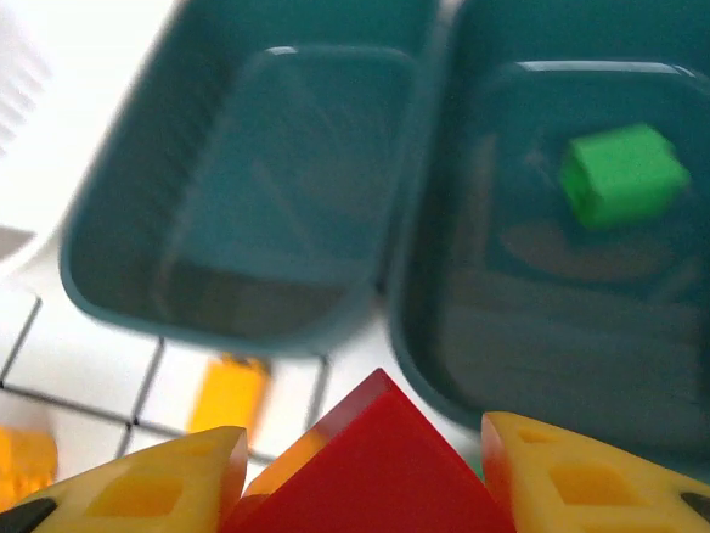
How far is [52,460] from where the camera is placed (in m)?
0.25

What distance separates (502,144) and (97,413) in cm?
27.7

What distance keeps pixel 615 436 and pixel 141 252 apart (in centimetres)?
26.1

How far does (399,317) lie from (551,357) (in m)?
0.09

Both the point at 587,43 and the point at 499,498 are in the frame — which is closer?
the point at 499,498

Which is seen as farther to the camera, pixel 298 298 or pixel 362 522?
pixel 298 298

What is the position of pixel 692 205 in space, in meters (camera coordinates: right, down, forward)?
(0.172, -0.031, 0.245)

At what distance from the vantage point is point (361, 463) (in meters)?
0.08

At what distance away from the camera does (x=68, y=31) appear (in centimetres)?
37.4

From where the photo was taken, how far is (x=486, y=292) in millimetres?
246

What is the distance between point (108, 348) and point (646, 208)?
0.994ft

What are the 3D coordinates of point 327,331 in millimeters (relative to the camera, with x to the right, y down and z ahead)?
(-11, 26, 190)

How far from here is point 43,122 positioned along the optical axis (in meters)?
0.37

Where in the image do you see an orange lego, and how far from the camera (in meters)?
(227, 392), 0.240 meters

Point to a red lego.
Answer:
(367,514)

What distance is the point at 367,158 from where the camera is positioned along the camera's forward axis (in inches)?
11.62

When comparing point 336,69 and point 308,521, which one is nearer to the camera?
point 308,521

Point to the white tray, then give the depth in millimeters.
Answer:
(21, 106), 366 millimeters

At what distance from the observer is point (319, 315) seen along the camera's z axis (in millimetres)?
261

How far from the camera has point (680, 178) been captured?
21.9 centimetres
